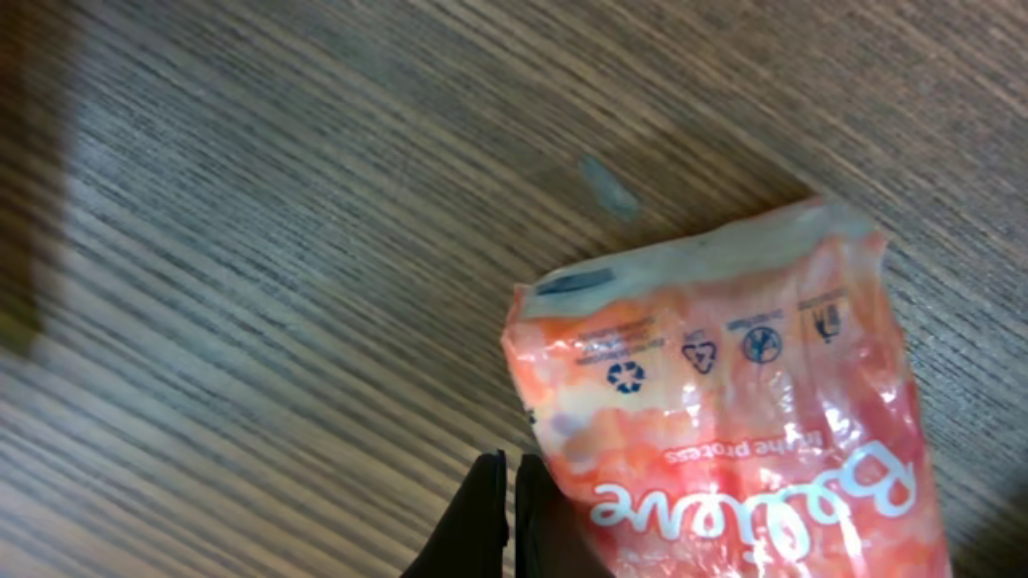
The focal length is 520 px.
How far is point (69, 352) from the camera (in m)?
0.12
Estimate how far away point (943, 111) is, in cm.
7.6
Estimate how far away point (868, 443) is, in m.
0.07
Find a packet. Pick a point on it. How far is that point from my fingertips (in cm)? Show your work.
Where the fingertips would meet: pixel (508, 479), depth ≈ 9.5 cm
Packet: pixel (704, 347), depth ≈ 7.0 cm
Forward = object depth - fingertip depth = 7.0 - 9.5 = -2.5 cm
Right of the fingertips ≈ 2.6 cm
Down from the fingertips ≈ -2.7 cm
Straight-line distance = sqrt(forward^2 + right^2 + down^2) = sqrt((-2.5)^2 + 2.6^2 + (-2.7)^2) = 4.5 cm
